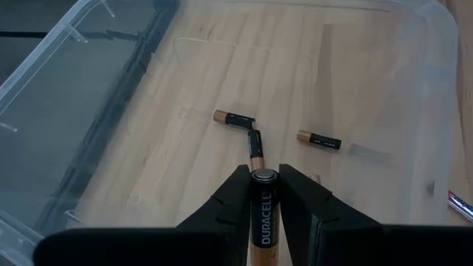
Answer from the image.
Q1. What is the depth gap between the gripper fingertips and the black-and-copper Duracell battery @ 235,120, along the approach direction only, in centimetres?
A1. For the fingertips to be even with the black-and-copper Duracell battery @ 235,120, the arm must advance 16 cm.

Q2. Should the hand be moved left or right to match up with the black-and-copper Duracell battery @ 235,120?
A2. Horizontally, the black-and-copper Duracell battery @ 235,120 is offset from the gripper to the left.

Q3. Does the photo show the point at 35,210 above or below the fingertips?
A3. The point at 35,210 appears below the fingertips in the photo.

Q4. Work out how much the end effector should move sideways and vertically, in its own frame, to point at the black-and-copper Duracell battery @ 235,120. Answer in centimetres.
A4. Aligning the claw with the black-and-copper Duracell battery @ 235,120 in gripper coordinates takes 1 cm left and 2 cm down.

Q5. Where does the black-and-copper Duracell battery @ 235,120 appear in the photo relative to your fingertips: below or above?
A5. The black-and-copper Duracell battery @ 235,120 appears above the fingertips in the photo.

